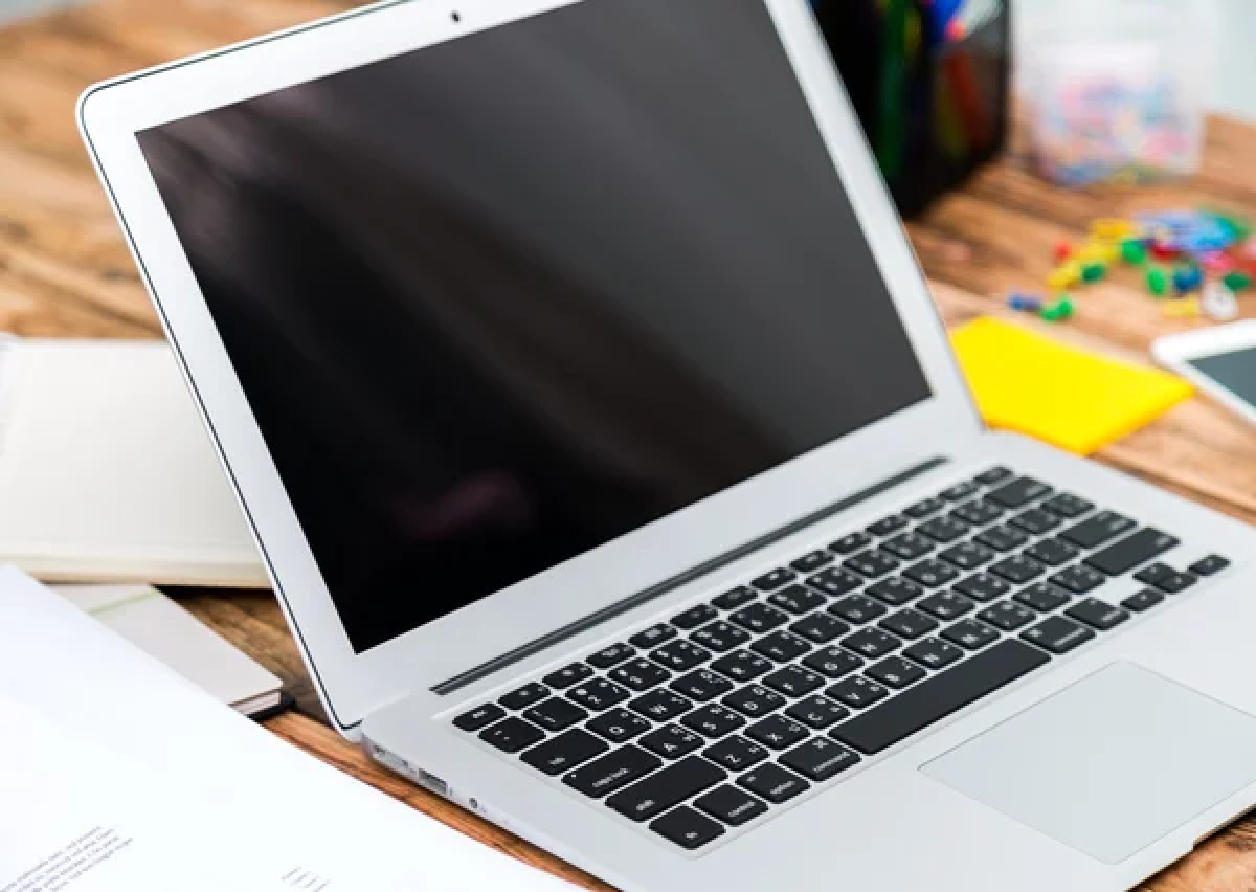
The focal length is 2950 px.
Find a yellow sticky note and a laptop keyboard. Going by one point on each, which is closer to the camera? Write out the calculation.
Yellow sticky note: at (1058, 388), depth ≈ 127.3 cm
Laptop keyboard: at (832, 656), depth ≈ 105.4 cm
Comparison: 105.4 < 127.3
Closer: laptop keyboard
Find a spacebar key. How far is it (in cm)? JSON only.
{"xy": [938, 696], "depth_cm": 103.7}
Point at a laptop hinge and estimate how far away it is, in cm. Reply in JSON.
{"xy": [675, 583], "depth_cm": 111.1}
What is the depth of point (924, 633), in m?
1.070
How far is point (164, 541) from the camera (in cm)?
114.1
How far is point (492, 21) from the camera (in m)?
1.137
